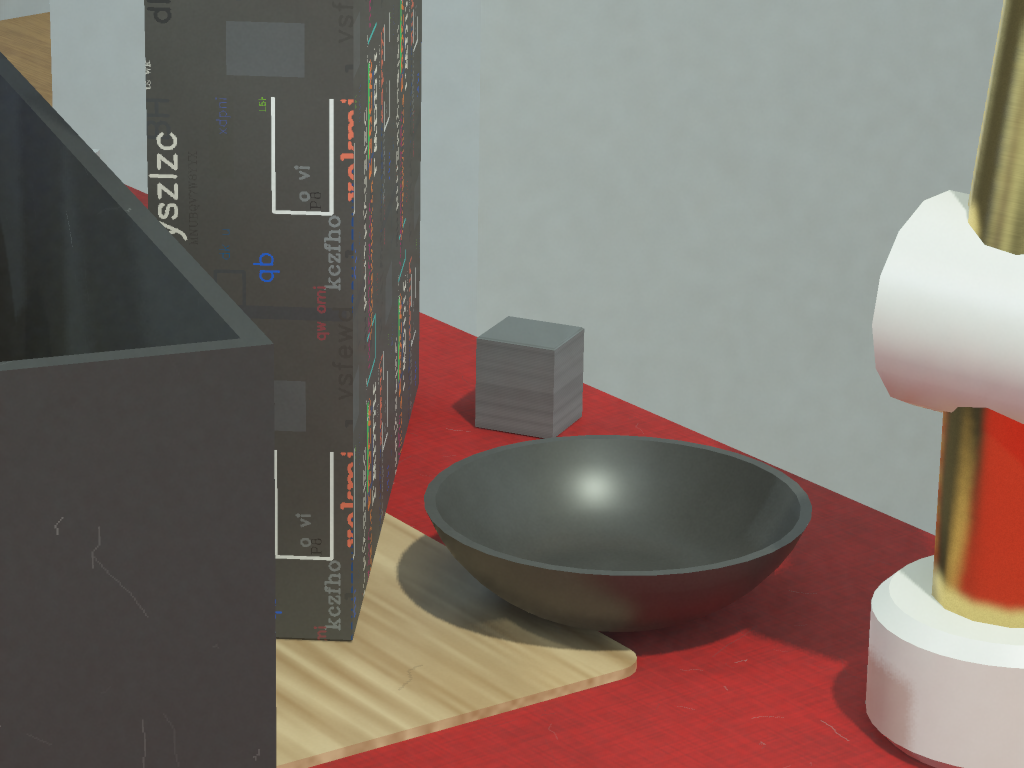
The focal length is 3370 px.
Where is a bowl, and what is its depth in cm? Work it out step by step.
Location: (617, 527)
Edges: (438, 533), (802, 533)
Size in pixels = 802 - 438 = 364 px
Real size: about 9.3 cm
Distance from the camera = focal length * real size / size in pixels = 3370 * 9.3 / 364 = 86.1 cm
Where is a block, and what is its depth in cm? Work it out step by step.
Location: (529, 377)
Edges: (476, 376), (582, 378)
Size in pixels = sqrt((582 - 476)^2 + (378 - 376)^2) = 106 px
Real size: about 3.3 cm
Distance from the camera = focal length * real size / size in pixels = 3370 * 3.3 / 106 = 104.9 cm
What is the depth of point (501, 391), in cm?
100.9
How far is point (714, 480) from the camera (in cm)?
91.4
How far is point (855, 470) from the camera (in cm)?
298.1
